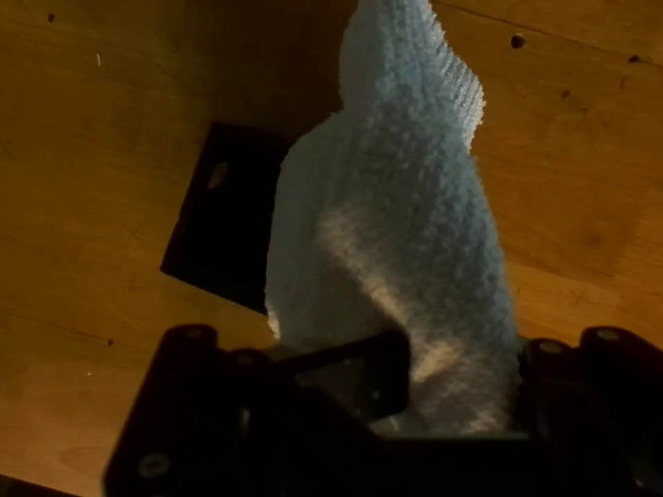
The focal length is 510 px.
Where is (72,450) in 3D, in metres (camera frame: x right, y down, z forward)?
(-0.224, 0.175, 0.424)

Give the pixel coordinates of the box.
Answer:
(227, 213)

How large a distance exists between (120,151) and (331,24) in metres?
0.176

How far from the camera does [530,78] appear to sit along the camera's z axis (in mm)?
352

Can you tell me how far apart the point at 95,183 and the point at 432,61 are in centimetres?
30.9

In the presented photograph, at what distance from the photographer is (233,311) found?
39.2 cm

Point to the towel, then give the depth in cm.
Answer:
(396,206), 12.9 cm

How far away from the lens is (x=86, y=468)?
0.429 meters

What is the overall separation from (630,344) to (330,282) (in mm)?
75

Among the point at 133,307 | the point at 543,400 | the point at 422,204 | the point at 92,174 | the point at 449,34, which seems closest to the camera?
the point at 543,400

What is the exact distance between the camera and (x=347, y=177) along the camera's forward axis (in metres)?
0.131

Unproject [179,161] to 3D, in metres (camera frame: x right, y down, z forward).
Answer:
(-0.111, -0.064, 0.366)

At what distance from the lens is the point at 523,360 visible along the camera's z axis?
13.2 cm

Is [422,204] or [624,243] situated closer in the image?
[422,204]

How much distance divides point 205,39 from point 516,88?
215 millimetres

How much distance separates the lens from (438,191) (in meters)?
0.130

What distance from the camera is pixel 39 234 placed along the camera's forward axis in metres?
0.380

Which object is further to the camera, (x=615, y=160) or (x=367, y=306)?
(x=615, y=160)

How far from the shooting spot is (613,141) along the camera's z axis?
0.362 m
